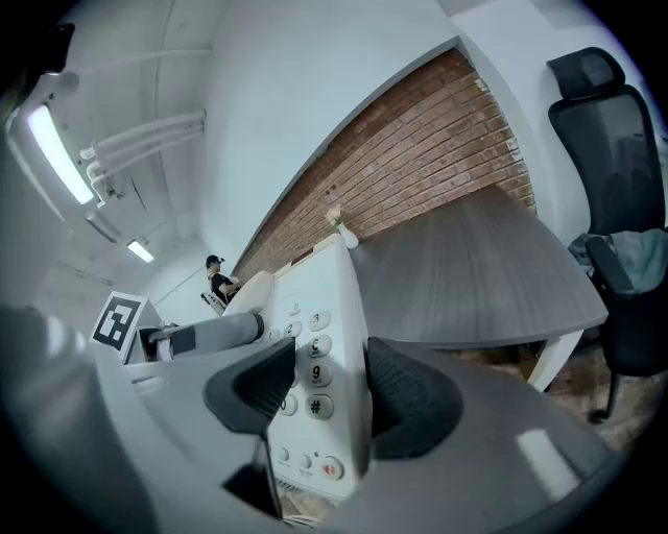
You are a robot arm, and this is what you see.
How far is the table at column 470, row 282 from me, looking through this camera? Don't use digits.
twelve inches
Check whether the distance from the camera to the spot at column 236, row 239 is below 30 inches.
no
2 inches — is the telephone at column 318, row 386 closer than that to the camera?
no
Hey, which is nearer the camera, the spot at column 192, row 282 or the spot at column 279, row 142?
the spot at column 279, row 142
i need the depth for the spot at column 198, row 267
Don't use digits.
one hundred thirty-one inches
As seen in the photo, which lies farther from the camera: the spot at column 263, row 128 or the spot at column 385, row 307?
the spot at column 263, row 128
